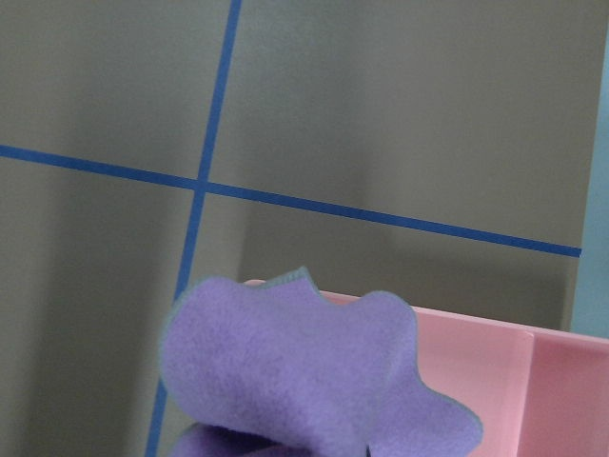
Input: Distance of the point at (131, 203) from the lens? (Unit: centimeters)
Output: Somewhere near 39.1 cm.
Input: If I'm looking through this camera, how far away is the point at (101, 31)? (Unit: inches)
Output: It's 15.3 in away.
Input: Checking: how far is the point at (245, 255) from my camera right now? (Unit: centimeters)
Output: Depth: 40.6 cm.
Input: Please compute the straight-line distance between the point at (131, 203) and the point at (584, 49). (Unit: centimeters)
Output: About 48.2 cm, straight-line.
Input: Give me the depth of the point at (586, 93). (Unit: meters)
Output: It's roughly 0.459 m from the lens.
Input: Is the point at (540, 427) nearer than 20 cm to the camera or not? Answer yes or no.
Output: No
